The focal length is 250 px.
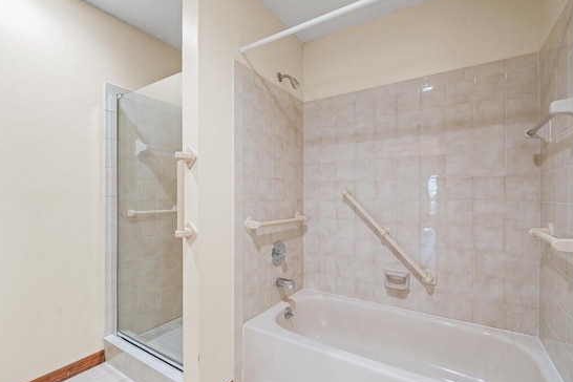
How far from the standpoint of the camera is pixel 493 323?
57.1 inches

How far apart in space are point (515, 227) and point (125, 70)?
2.86 meters

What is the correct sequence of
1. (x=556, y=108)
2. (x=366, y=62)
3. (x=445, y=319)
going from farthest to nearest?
(x=366, y=62) → (x=445, y=319) → (x=556, y=108)

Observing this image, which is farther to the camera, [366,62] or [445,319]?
[366,62]

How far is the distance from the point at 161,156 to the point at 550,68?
236 cm

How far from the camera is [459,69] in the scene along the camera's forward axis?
1580 millimetres

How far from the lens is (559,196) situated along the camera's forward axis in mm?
1096

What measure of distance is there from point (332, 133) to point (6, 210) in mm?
2062

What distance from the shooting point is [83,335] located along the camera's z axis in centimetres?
173

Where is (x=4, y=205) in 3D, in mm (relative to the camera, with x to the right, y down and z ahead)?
(-1526, 82, 1448)

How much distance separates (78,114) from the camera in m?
1.76

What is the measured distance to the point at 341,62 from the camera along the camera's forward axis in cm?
201

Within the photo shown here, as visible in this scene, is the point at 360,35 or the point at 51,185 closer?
the point at 51,185

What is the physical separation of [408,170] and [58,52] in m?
2.39

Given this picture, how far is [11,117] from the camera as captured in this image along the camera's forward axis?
1.49m

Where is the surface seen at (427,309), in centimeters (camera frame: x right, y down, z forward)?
(96, 80, 165)

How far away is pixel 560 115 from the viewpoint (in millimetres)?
1119

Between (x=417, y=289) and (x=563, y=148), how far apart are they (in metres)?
1.10

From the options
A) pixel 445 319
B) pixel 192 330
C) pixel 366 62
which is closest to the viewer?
pixel 192 330

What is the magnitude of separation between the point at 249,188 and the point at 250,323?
0.83 meters

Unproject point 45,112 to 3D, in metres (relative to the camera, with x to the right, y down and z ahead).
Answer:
(-1.45, -0.47, 1.62)

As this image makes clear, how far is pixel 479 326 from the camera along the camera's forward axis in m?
1.48

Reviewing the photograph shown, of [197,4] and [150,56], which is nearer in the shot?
[197,4]
